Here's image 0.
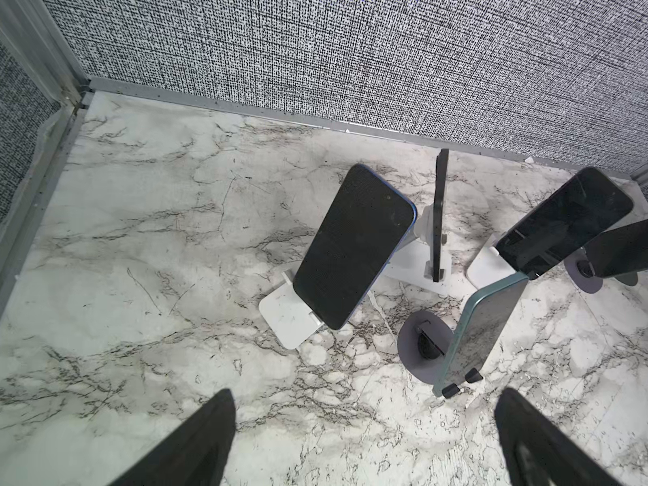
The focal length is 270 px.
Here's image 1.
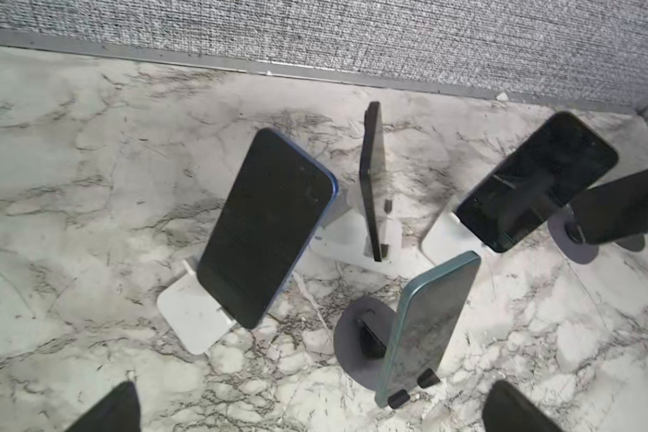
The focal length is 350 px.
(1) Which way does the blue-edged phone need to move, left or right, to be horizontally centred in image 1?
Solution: left
